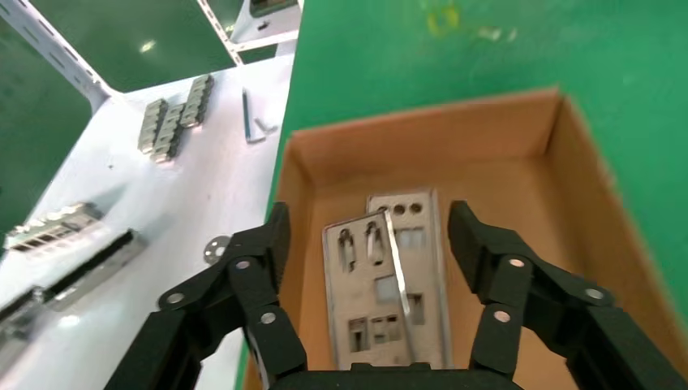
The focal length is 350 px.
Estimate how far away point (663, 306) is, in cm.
13.8
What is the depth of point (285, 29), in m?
1.355
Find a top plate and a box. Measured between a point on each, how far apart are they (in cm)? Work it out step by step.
Top plate: pixel (369, 284), depth ~ 21.5 cm
Box: pixel (455, 138), depth ~ 23.5 cm
Difference across the image ~ 11.0 cm
Depth difference = 23.5 - 21.5 = 2.0 cm
Total distance = sqrt(difference across the image**2 + depth difference**2) = sqrt(11.0**2 + 2.0**2) = 11.2 cm
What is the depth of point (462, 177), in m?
0.249
